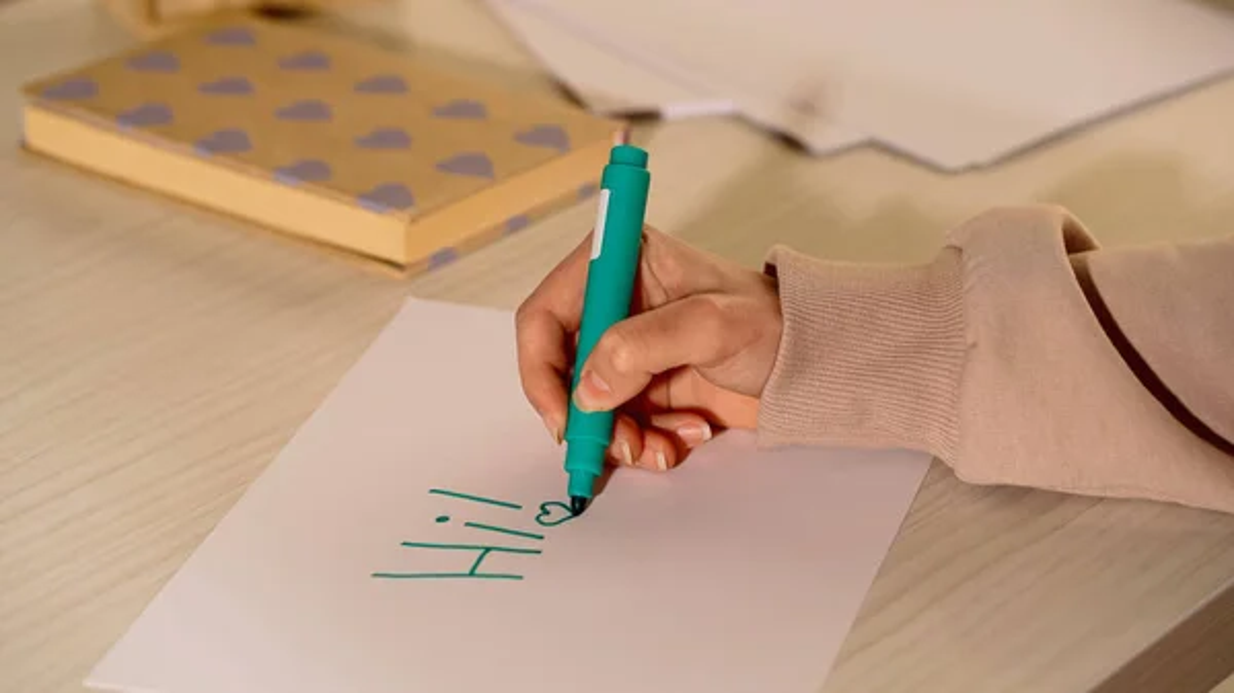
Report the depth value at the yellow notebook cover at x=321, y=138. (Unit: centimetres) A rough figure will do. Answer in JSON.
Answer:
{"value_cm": 87}
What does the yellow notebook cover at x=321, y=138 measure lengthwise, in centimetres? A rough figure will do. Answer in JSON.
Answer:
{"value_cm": 21}
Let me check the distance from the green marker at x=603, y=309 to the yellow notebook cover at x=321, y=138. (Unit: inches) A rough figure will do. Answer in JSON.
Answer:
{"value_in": 7}
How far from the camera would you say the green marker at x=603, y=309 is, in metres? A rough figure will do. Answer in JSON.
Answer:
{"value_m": 0.74}
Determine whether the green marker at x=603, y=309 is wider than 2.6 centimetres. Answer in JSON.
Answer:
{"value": false}
